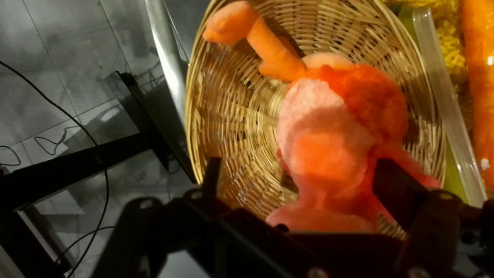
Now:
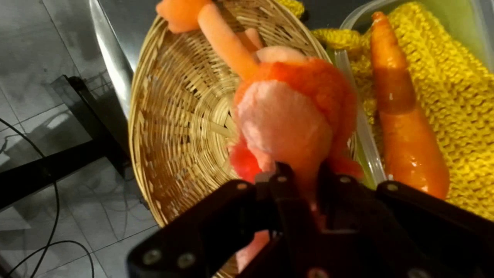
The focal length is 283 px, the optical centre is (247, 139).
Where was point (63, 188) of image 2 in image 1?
[113, 178]
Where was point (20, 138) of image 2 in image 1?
[77, 130]
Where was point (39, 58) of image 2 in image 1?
[96, 55]
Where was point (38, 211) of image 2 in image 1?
[91, 198]
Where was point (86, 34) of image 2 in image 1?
[137, 32]
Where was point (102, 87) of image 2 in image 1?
[150, 82]
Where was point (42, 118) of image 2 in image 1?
[96, 111]
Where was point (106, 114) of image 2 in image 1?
[153, 109]
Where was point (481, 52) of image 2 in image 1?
out of view
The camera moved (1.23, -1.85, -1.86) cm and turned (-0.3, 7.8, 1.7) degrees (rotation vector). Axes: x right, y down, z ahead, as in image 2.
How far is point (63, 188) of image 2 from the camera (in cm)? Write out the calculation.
Same point in image 1: (113, 178)
Lens distortion: small
Without the rotation = (113, 178) rotated by (0.3, -7.8, -1.7) degrees = (64, 184)
Parallax in y = 184 - 188 = -4 px, too small to triangulate
Estimated depth ≈ 116.2 cm
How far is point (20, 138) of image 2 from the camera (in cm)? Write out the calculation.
Same point in image 1: (77, 130)
Lens distortion: small
Without the rotation = (77, 130) rotated by (0.3, -7.8, -1.7) degrees = (19, 134)
Parallax in y = 134 - 138 = -4 px, too small to triangulate
Estimated depth ≈ 113.0 cm
